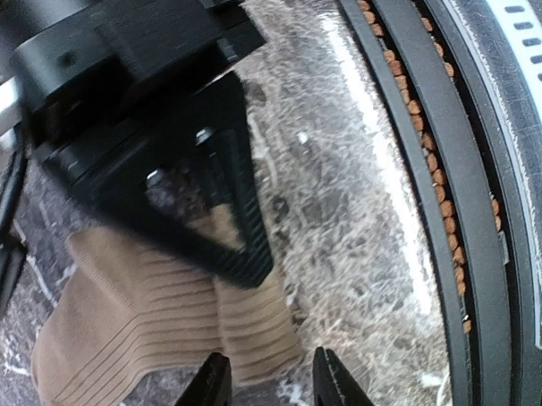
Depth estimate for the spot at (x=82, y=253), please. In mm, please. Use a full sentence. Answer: The distance from the camera to the spot at (x=82, y=253) is 137 mm.
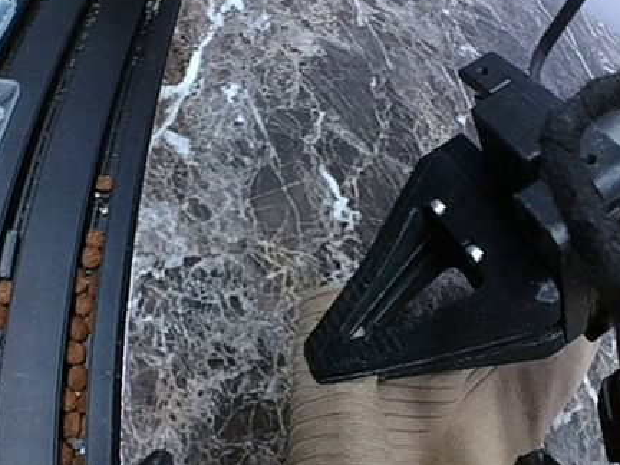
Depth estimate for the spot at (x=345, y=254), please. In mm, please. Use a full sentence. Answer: The distance from the camera to the spot at (x=345, y=254) is 202 mm.
